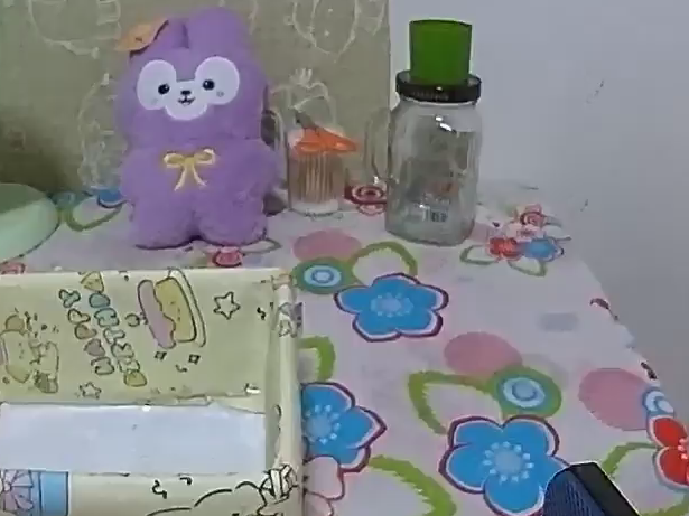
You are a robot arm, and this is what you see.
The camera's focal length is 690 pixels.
If a waterline drawn on the image rose steadily from its bottom edge, which of the green lid or the purple plush toy would it reach first? The purple plush toy
After flipping this image so left swaps with right, is the purple plush toy on the left or right? Right
Pulling the purple plush toy to centre it in the picture: is the leading edge its right or left side? Right
Reading the picture as a north-up map, is the green lid further north than the purple plush toy? Yes
